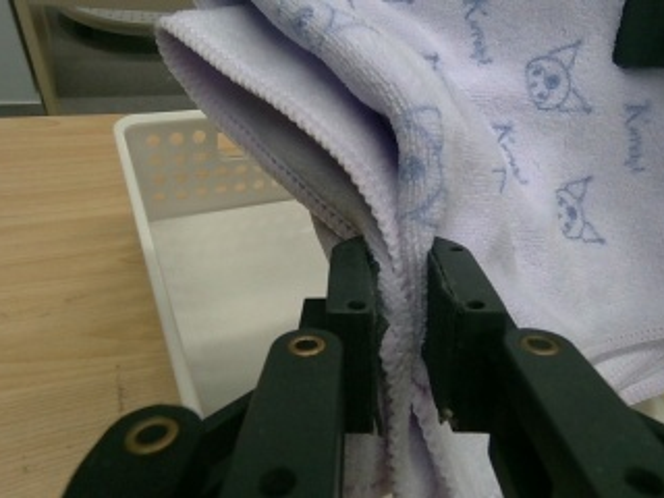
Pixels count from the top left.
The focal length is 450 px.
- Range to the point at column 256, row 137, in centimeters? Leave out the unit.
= 12.1
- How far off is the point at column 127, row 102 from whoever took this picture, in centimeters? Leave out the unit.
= 145.0
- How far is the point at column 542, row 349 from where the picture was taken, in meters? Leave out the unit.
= 0.070
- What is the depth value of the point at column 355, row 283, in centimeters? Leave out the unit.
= 8.6
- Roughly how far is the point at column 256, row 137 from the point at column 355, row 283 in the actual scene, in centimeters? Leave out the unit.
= 5.6
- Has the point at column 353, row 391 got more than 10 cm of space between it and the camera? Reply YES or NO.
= NO
